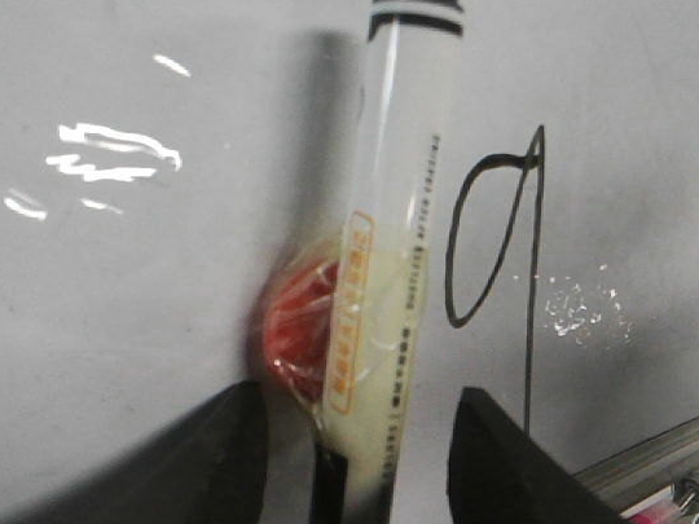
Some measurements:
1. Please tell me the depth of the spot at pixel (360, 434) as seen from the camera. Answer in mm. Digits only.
108
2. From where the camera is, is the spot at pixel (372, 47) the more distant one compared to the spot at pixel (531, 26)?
no
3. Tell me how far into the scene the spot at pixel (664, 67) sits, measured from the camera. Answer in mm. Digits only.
184
